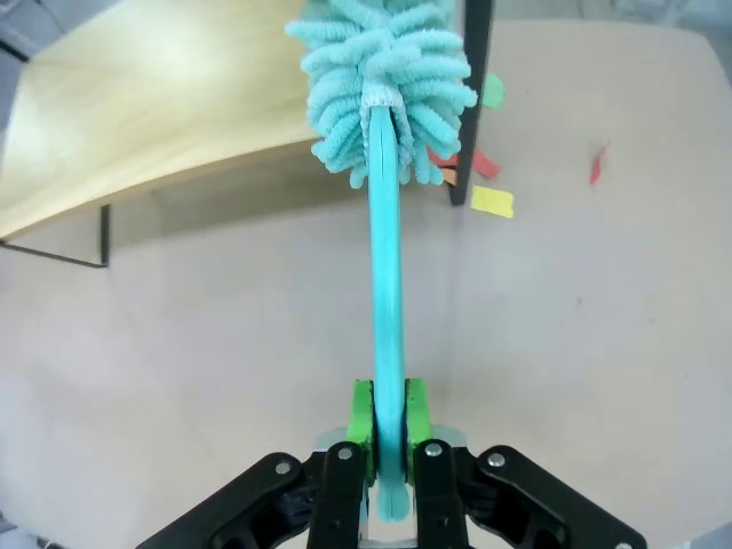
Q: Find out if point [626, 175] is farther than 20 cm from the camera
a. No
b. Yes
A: b. Yes
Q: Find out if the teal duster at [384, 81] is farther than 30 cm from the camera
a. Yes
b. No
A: b. No
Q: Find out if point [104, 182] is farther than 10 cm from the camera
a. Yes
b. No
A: a. Yes
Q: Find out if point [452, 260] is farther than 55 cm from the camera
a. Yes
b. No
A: b. No
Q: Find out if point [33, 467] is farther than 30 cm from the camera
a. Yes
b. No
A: a. Yes
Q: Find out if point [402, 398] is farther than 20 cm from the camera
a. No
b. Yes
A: a. No
